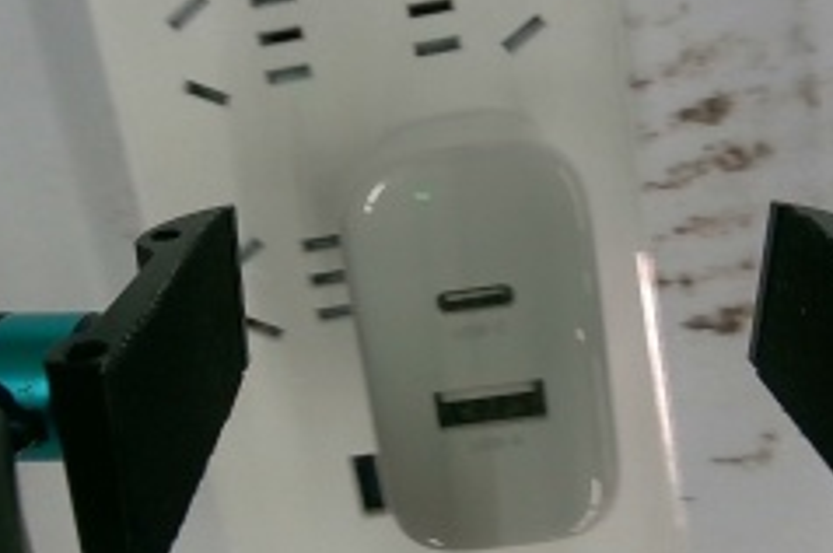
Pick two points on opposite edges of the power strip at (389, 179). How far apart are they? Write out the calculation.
True span ≈ 8.4 cm
Edges: (143, 212), (632, 148)
Span in the image = √((632 - 143)² + (212 - 148)²) = 493 px
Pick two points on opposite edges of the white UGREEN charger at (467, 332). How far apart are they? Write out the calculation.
True span ≈ 3.5 cm
Edges: (363, 348), (598, 314)
Span in the image = √((598 - 363)² + (348 - 314)²) = 237 px
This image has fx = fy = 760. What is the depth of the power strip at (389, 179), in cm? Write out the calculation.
Depth = focal length · true span / span in the image = 760 · 8.4 / 493 = 12.9 cm
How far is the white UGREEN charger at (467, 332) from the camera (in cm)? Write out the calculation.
Depth = focal length · true span / span in the image = 760 · 3.5 / 237 = 11.2 cm
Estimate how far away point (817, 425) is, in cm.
8.8
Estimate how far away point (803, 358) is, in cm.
9.1
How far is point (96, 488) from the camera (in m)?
0.067
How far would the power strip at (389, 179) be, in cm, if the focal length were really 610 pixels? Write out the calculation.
Depth = focal length · true span / span in the image = 610 · 8.4 / 493 = 10.4 cm
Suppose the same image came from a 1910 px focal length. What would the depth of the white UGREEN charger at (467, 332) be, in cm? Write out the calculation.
Depth = focal length · true span / span in the image = 1910 · 3.5 / 237 = 28.2 cm
